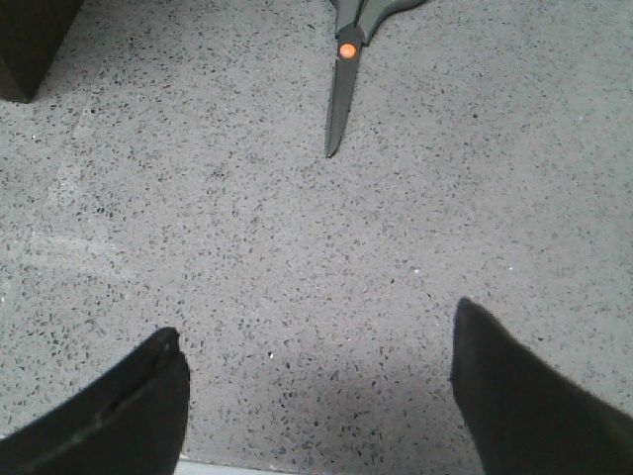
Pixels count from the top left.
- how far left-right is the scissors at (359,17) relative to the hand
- right: 2.7 centimeters
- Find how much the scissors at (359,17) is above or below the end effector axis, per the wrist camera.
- up: 8.7 centimeters
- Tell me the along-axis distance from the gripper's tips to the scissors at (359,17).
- approx. 26.8 centimeters
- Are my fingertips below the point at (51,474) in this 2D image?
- no
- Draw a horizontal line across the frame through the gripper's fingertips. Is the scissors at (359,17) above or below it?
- above
